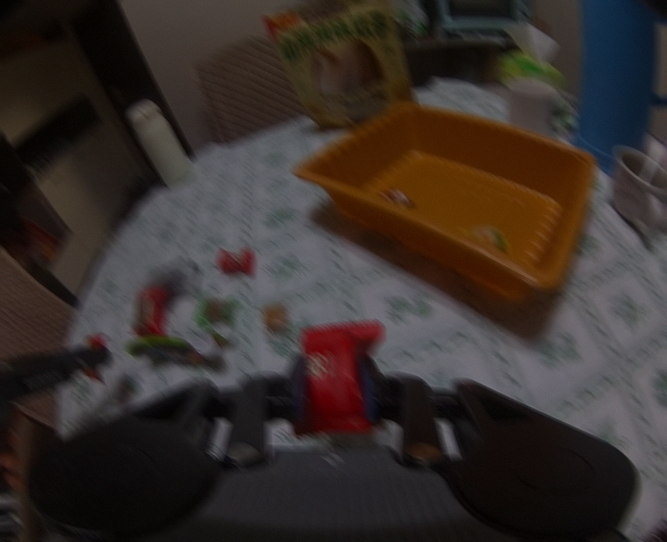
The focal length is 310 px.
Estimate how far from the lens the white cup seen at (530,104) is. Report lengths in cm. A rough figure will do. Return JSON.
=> {"value_cm": 32}
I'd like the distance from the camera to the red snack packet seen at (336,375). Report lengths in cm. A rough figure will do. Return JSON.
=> {"value_cm": 12}
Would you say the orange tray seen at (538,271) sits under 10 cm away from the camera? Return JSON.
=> {"value": false}
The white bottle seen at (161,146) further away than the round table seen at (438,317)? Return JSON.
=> {"value": true}
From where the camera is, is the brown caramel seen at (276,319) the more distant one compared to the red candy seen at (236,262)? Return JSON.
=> {"value": false}
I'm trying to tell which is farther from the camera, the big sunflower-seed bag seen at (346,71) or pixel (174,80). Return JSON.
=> {"value": "pixel (174,80)"}
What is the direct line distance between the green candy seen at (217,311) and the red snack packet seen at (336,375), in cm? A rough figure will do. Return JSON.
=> {"value_cm": 21}
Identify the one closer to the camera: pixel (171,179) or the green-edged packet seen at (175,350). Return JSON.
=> {"value": "green-edged packet seen at (175,350)"}
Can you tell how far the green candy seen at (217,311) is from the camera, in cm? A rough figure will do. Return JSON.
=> {"value_cm": 29}
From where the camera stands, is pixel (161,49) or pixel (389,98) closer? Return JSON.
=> {"value": "pixel (389,98)"}
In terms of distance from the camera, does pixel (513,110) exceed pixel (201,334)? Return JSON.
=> {"value": true}
